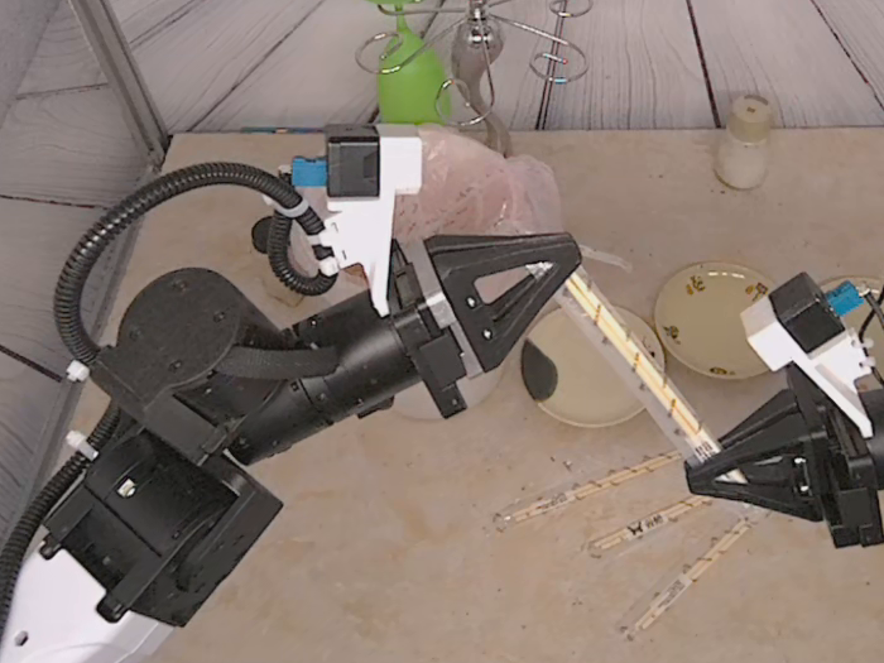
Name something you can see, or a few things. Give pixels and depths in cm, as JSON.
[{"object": "chrome cup holder stand", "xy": [481, 19], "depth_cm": 92.4}, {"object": "white shaker bottle beige cap", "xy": [743, 158], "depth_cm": 116.6}]
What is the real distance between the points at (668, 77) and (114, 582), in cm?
91.2
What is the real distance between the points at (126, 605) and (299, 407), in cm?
11.3
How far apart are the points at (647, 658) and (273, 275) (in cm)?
53.8
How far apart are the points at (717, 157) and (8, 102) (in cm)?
78.6
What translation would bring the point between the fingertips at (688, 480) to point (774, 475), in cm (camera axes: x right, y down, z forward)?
5.4, 0.0, 1.0
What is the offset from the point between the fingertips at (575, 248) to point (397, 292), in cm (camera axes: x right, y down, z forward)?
-8.8, 2.0, -4.8
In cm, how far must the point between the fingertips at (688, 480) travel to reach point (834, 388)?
10.9
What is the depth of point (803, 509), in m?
0.554
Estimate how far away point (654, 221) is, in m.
1.162
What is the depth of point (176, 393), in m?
0.406
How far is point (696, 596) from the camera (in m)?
0.858
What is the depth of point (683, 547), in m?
0.886
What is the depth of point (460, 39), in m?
0.947
